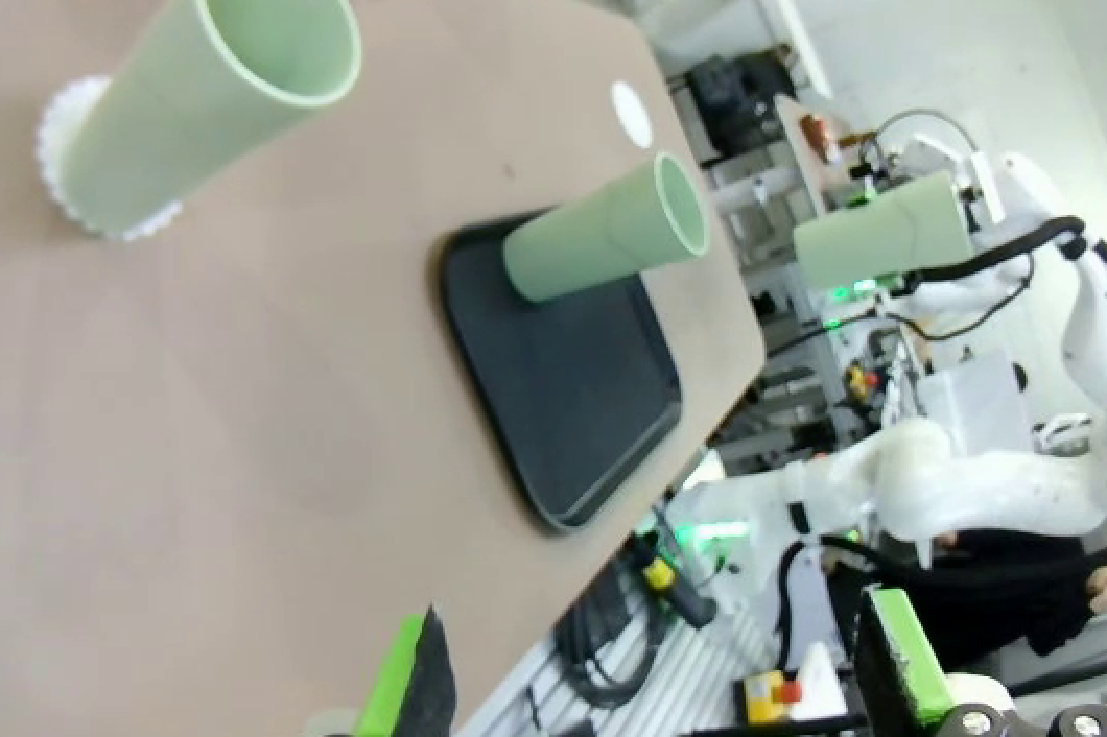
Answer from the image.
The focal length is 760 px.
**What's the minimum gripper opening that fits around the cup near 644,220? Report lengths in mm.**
70 mm

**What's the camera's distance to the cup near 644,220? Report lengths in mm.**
563 mm

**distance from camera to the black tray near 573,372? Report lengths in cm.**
69.5 cm

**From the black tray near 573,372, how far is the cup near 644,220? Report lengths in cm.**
18.5 cm

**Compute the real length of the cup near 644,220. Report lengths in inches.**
7.0 in

